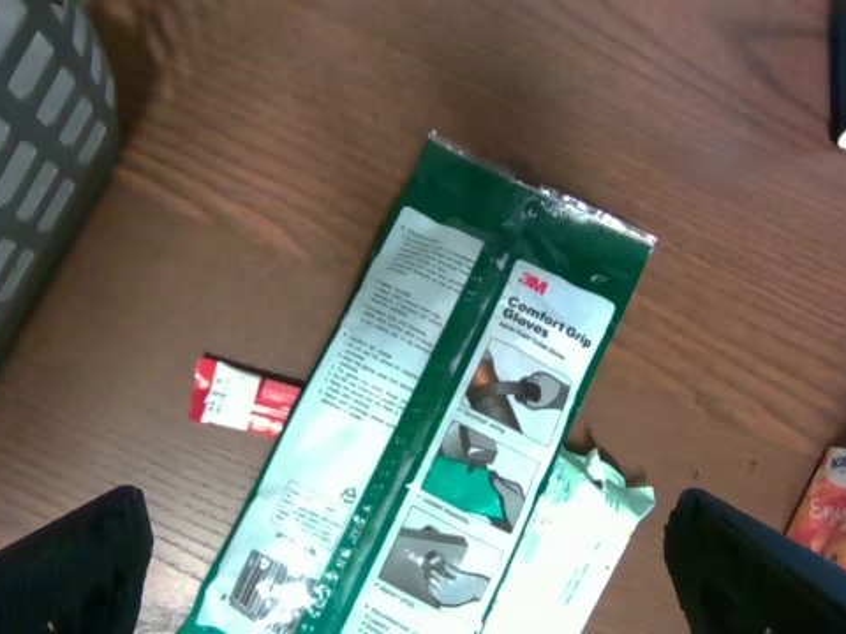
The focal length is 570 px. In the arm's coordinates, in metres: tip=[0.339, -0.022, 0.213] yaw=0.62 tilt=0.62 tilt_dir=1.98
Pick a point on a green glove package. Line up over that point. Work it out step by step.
Green glove package: at (371, 548)
Spot straight below the gripper: (343, 442)
Gap right in the image ≈ 0.015 m
Gap up in the image ≈ -0.051 m
Image right, in the arm's axes = (cos(yaw), sin(yaw)) = (cos(0.62), sin(0.62)) = (0.814, 0.581)
Image up, in the arm's axes = (-sin(yaw), cos(yaw)) = (-0.581, 0.814)
Move = gap right × image right + gap up × image up = 0.015 × (0.814, 0.581) + (-0.051) × (-0.581, 0.814) = (0.042, -0.033) m
New position = tip + move = (0.339, -0.022) + (0.042, -0.033) = (0.381, -0.055) m
Distance to move = √(0.042² + (-0.033)²) = 0.053 m
Lined up before the move (within 0.02 m)? 0.053 ≥ 0.02, so no
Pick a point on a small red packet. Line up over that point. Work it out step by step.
Small red packet: at (245, 397)
Spot straight below the gripper: (343, 442)
Gap right in the image ≈ -0.051 m
Gap up in the image ≈ 0.023 m
Image right, in the arm's axes = (cos(yaw), sin(yaw)) = (cos(0.62), sin(0.62)) = (0.814, 0.581)
Image up, in the arm's axes = (-sin(yaw), cos(yaw)) = (-0.581, 0.814)
Move = gap right × image right + gap up × image up = -0.051 × (0.814, 0.581) + 0.023 × (-0.581, 0.814) = (-0.055, -0.011) m
New position = tip + move = (0.339, -0.022) + (-0.055, -0.011) = (0.284, -0.033) m
Distance to move = √((-0.055)² + (-0.011)²) = 0.056 m
Lined up before the move (within 0.02 m)? 0.056 ≥ 0.02, so no
